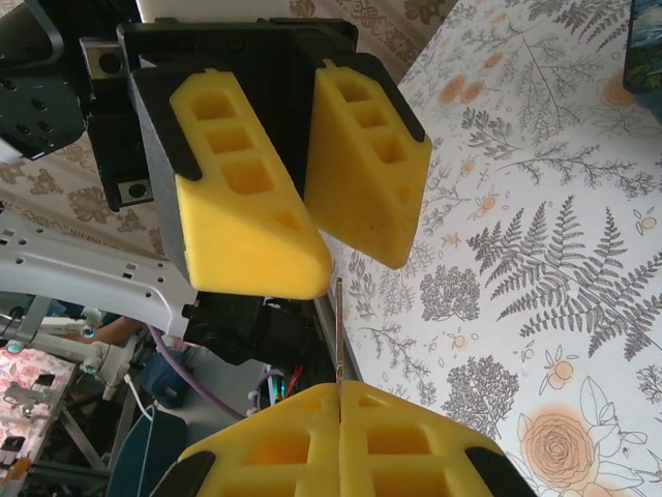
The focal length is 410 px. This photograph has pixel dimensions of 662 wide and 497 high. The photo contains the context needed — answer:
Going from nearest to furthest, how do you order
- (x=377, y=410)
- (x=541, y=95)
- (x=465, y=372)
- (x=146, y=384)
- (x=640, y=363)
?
(x=377, y=410) < (x=640, y=363) < (x=465, y=372) < (x=541, y=95) < (x=146, y=384)

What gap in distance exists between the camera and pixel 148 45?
0.371 ft

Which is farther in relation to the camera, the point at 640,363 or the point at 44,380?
the point at 44,380

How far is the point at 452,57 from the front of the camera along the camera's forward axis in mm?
507

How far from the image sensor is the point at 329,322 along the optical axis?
47.1 cm

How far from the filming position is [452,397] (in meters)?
0.293

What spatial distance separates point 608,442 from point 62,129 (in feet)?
1.057

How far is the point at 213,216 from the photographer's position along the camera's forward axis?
0.088 meters

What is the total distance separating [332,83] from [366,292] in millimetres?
334

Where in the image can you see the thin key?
(337, 331)

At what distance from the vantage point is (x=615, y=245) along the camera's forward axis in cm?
24.4

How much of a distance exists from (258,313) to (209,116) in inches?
13.61

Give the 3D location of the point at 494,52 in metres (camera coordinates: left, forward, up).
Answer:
(-0.175, 0.435, 0.213)

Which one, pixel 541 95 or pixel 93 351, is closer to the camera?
pixel 541 95

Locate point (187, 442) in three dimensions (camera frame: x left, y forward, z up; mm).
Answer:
(238, 650, -315)

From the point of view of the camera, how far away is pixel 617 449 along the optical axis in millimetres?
201

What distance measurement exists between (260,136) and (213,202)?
0.024 metres

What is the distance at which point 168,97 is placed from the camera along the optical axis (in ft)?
0.323
